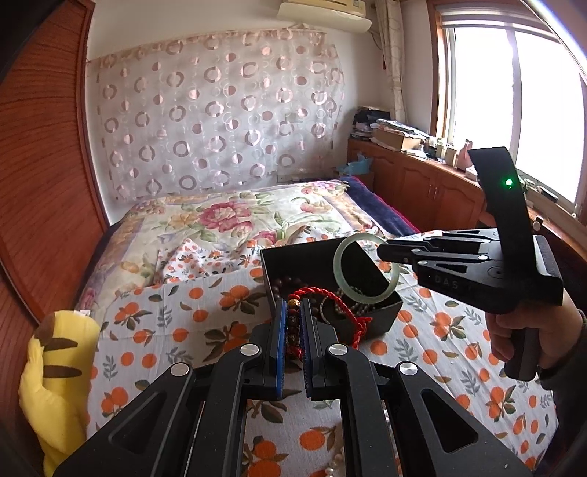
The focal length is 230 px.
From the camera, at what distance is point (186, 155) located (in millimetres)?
1687

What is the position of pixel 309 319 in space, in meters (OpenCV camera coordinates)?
(0.007, 0.031, 0.098)

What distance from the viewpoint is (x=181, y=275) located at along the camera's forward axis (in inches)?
25.78

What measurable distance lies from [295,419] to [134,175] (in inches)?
85.67

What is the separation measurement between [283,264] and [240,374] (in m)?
0.231

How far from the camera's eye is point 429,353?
20.9cm

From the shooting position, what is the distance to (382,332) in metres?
0.233

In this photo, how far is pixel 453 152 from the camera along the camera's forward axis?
1262 mm

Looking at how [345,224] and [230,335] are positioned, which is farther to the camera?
[345,224]

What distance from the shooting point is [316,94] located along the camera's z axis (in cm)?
171.7

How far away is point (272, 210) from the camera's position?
111.4cm

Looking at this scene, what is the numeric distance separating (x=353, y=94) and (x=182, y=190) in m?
1.913

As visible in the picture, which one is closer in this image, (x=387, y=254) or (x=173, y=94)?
(x=387, y=254)

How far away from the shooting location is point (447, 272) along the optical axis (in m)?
0.129

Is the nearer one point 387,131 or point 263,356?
point 263,356

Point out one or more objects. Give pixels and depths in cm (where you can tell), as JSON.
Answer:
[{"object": "bed", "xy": [228, 235], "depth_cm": 93.6}, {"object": "bright window", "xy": [514, 102]}, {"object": "air conditioner", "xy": [323, 14]}, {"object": "sheer curtain", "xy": [219, 124], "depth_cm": 164.7}]

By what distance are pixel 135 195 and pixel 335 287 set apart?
6.954 feet

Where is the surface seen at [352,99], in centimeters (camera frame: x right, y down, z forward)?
(58.6, -150.4, 183.8)
